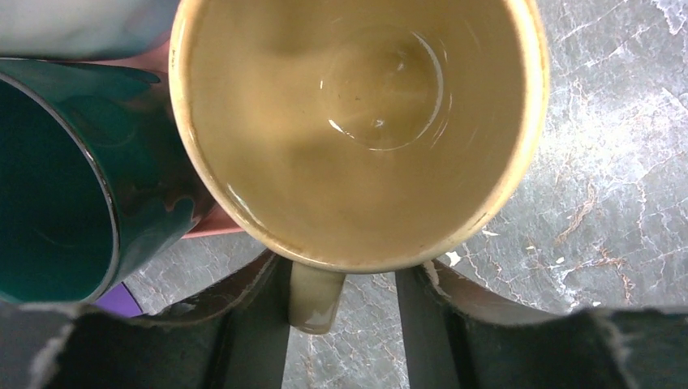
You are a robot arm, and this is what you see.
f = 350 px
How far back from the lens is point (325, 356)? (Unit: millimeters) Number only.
225
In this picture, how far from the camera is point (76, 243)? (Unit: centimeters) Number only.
15.9
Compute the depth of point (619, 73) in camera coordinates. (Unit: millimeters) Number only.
142
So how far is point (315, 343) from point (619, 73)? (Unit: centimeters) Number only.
21.2
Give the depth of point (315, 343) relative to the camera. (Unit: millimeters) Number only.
223
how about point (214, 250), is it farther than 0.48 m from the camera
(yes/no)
No
